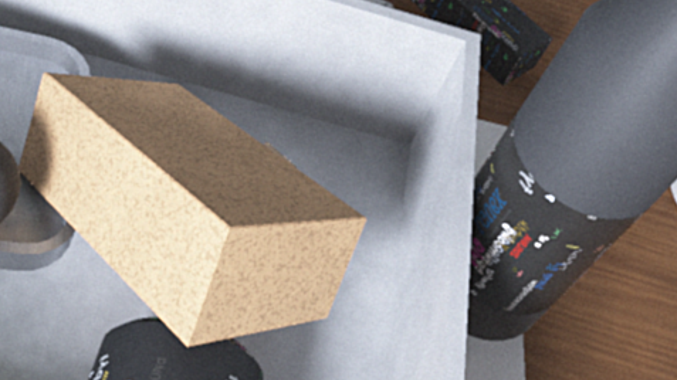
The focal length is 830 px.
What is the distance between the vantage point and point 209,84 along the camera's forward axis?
2.020ft

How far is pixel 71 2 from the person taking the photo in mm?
568

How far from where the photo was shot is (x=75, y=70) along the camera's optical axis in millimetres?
544

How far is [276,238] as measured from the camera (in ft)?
1.296

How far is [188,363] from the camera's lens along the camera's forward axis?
1.333 feet

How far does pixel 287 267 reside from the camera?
0.413 meters

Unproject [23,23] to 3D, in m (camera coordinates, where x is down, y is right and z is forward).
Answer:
(-0.121, -0.229, 0.592)

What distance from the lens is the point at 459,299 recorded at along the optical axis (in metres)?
0.431

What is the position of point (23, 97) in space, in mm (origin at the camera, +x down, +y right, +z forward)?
(-60, -202, 525)

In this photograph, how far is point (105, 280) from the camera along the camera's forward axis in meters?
0.514
